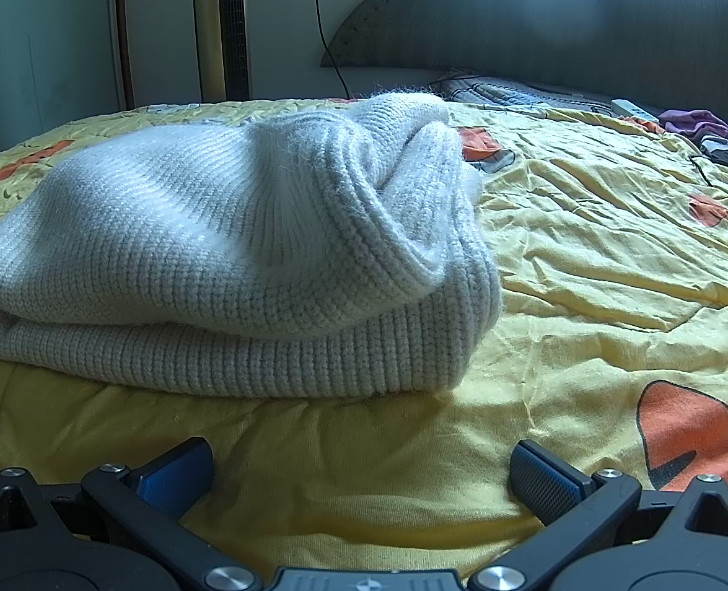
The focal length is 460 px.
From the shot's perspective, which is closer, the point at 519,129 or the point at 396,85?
the point at 519,129

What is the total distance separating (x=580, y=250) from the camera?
26.5 centimetres

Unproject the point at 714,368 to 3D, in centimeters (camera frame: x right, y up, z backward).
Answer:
(16.7, -3.1, -17.1)

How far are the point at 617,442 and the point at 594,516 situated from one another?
9.0 cm

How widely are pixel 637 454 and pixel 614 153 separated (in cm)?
50.4

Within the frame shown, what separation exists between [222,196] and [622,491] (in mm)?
179

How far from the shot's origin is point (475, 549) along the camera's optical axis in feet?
0.368

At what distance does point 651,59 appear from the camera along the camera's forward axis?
4.082 ft

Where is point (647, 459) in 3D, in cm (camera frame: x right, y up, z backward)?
(10.1, -5.6, -13.4)

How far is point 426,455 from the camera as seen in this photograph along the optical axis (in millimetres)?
141

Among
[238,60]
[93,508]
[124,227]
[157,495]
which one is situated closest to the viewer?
[93,508]

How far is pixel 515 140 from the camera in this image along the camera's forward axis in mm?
511

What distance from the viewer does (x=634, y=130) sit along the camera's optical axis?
0.657m

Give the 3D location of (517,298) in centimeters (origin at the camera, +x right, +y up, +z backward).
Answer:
(7.5, -0.1, -21.9)

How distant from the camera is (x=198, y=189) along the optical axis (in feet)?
0.626

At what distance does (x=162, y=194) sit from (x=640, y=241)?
0.954 feet

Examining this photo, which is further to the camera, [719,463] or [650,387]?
[650,387]

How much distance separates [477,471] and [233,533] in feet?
0.257

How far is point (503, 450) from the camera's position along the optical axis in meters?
0.143

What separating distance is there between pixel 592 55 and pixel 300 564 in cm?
167.7

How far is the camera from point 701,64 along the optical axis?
1206 millimetres

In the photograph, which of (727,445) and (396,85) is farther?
(396,85)

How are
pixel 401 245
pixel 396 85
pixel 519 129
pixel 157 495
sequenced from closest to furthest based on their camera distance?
pixel 157 495
pixel 401 245
pixel 519 129
pixel 396 85
